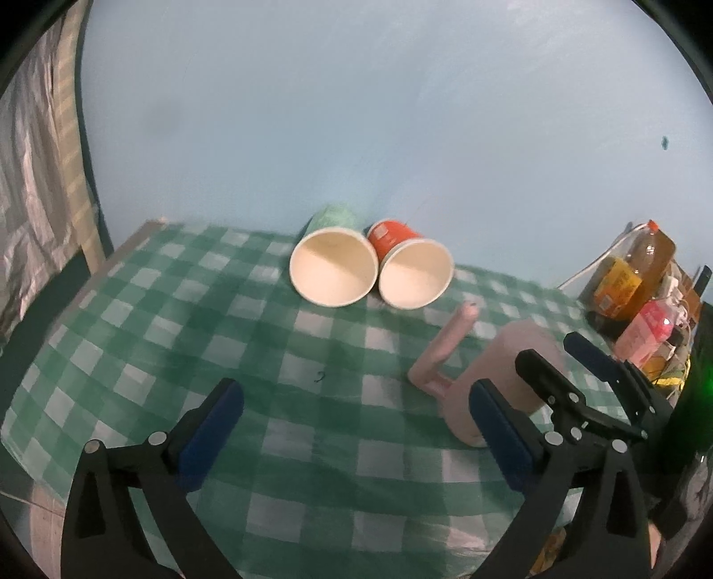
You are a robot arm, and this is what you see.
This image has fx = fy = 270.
Give me the range from the camera to the orange paper cup at <412, 272>. A rough figure will do.
About 34cm.
Check if the point at <420, 407> is closer to camera than the point at <411, 265>.
yes
For the log: distance between the green paper cup at <331, 272> and the orange paper cup at <412, 272>? A rough figure will do.
They're about 10cm apart.
Find the distance between the green paper cup at <331, 272> and the camera. A rough figure will do.
Roughly 31cm.
what is distance between the point at <252, 258> and the point at <411, 265>
A rough figure will do.
That's roughly 20cm.
What's the depth to the point at <331, 101>? A rough figure will do.
Its depth is about 27cm.
From the camera, how far is the point at <469, 355>? A rough figure will do.
Around 29cm.
Depth-wise, how much farther is the point at <365, 147> than the point at <321, 355>? A rough figure will do.
Around 7cm, I think.
